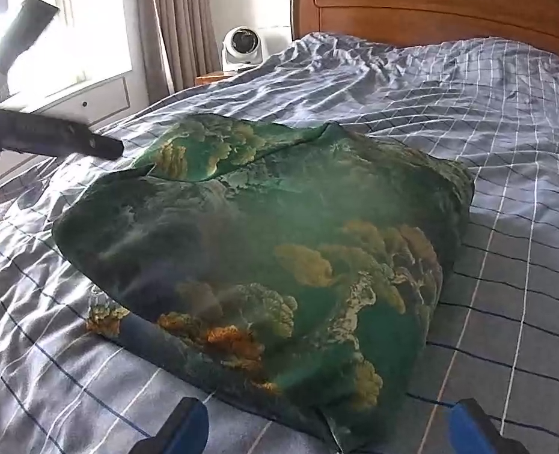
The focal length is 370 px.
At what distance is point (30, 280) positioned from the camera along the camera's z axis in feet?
1.25

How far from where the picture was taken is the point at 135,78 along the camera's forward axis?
2.09m

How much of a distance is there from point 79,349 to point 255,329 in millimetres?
195

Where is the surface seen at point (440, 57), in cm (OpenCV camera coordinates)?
(60.7, -71.3, 127.7)

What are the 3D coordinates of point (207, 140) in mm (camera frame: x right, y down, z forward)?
(-63, -76, 309)

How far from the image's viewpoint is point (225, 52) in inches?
79.30

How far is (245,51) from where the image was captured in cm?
206.4

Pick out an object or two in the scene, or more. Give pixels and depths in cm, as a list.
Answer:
- small white fan (244, 45): 204.7 cm
- large green garment (274, 255): 21.7 cm
- wooden headboard (472, 3): 130.9 cm

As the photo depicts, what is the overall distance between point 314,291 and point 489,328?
16.7 centimetres

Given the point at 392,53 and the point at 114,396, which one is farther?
the point at 392,53

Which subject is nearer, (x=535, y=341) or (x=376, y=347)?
(x=376, y=347)

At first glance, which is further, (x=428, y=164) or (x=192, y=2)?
(x=192, y=2)

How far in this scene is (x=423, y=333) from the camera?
0.22 m

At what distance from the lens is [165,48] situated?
2028 millimetres

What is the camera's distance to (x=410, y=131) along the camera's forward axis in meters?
0.67

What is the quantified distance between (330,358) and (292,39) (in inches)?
80.40

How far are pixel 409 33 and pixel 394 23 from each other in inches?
3.67

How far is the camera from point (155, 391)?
244mm
